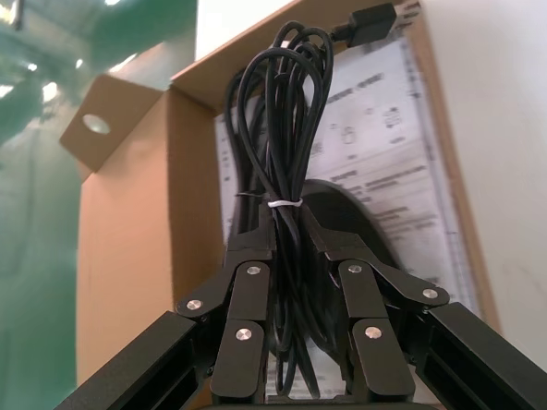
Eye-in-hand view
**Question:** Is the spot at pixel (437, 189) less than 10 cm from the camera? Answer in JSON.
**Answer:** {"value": false}

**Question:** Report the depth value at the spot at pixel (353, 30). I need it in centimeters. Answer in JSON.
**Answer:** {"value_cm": 24.4}

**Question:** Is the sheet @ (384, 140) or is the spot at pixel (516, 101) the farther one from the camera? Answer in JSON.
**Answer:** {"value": "sheet @ (384, 140)"}

